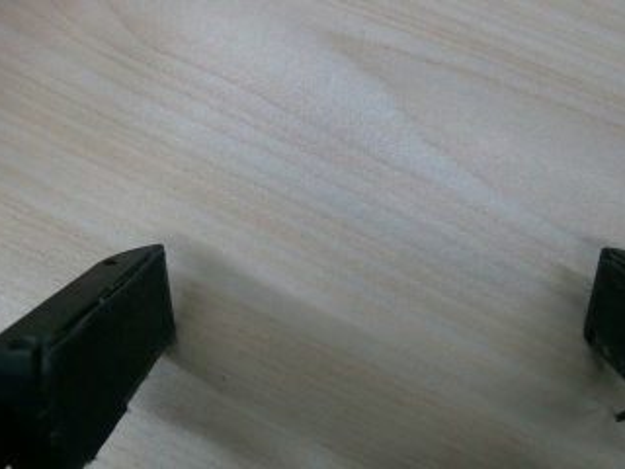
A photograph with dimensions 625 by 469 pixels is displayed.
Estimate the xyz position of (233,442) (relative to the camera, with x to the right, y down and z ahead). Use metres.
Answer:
(-0.018, 0.048, 0.098)

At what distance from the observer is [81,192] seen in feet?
0.346

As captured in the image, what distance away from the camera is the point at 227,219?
102mm

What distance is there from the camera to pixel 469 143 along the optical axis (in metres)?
0.101

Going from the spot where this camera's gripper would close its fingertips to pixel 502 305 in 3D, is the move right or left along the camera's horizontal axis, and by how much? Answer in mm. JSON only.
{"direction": "right", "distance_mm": 28}

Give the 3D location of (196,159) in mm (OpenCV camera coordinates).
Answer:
(-28, -18, 105)

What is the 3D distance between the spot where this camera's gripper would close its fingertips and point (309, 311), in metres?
0.023

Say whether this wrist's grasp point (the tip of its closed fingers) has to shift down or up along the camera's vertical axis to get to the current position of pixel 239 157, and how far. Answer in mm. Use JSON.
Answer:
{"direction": "up", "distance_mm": 27}

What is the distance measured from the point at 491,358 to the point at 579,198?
4.4 centimetres

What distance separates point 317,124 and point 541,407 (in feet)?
0.278

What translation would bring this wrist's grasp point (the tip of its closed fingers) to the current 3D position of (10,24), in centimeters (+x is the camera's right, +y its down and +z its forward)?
(-9.3, -6.2, 0.2)

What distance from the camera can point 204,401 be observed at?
0.328 ft

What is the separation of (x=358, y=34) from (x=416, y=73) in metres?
0.018

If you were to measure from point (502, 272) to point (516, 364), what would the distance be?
0.021 meters

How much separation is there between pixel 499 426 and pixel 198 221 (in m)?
0.084

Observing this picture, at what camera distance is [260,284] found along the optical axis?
0.100m

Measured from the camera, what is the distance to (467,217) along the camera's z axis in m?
0.098

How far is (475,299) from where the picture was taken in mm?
96

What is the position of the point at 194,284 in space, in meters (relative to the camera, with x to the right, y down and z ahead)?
(-0.028, 0.012, 0.103)

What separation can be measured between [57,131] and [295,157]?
5.9 centimetres

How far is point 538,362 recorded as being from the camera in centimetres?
9.4

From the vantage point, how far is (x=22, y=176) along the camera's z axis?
107 mm
